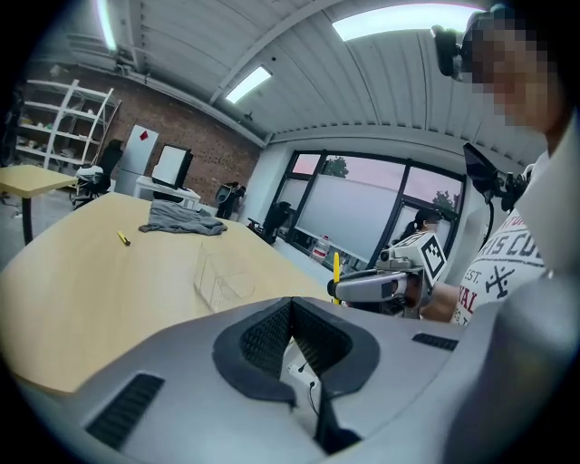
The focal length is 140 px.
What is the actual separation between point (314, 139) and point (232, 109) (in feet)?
7.356

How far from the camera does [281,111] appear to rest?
2331 mm

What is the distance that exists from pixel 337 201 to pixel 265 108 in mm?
2551

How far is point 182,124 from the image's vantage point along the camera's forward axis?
87.52 inches

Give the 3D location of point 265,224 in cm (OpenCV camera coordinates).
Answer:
(-48.9, -14.0, 253.7)

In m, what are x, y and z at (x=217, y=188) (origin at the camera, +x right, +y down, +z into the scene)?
(-2.045, -1.184, 3.427)

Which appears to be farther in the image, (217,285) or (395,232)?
(395,232)

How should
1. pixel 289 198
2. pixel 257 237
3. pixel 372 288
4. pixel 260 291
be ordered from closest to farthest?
pixel 372 288 → pixel 260 291 → pixel 257 237 → pixel 289 198

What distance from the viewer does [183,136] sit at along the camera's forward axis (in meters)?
2.363

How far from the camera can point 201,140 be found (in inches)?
105.58

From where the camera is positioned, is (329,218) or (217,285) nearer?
(217,285)

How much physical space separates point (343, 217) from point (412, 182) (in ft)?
4.348

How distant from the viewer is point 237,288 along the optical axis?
30.2 cm

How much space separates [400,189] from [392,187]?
0.508ft

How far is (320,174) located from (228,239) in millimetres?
2693

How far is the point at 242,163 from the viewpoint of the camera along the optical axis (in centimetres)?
363.9

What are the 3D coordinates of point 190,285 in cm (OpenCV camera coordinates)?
(-25.7, 13.9, 29.1)

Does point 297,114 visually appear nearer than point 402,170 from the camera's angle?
No

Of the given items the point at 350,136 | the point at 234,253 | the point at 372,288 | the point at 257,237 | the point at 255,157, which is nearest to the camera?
the point at 372,288

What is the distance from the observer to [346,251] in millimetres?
2252

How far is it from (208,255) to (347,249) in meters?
2.314

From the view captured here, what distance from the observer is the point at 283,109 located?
2.252 meters

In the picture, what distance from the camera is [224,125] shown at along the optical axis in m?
2.872
